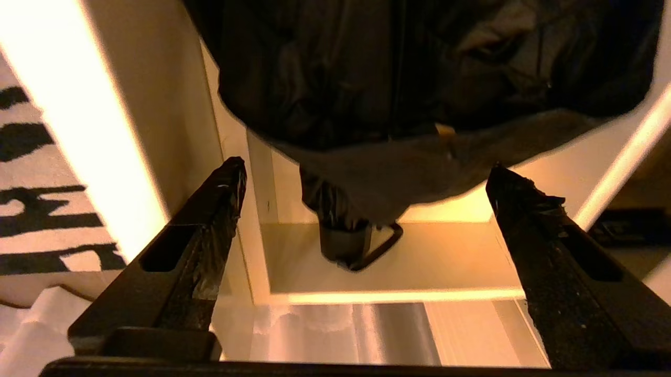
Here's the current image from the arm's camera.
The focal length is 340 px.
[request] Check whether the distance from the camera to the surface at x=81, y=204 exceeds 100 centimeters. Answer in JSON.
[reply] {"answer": false}
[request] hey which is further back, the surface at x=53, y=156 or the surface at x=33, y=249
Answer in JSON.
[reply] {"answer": "surface at x=33, y=249"}
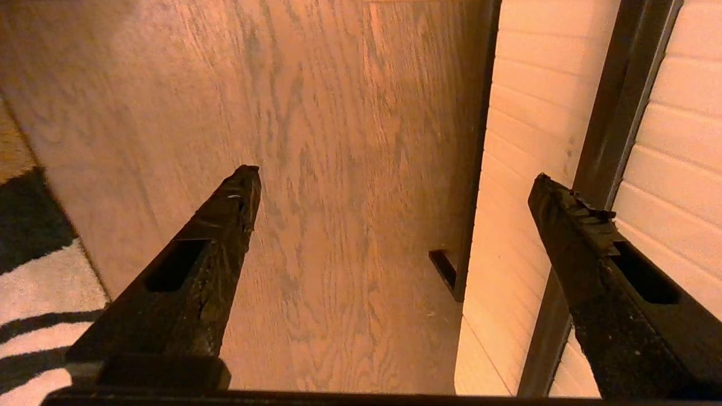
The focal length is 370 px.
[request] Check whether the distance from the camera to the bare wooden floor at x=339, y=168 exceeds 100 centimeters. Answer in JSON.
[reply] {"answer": false}
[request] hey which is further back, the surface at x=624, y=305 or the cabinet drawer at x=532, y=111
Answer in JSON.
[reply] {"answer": "cabinet drawer at x=532, y=111"}
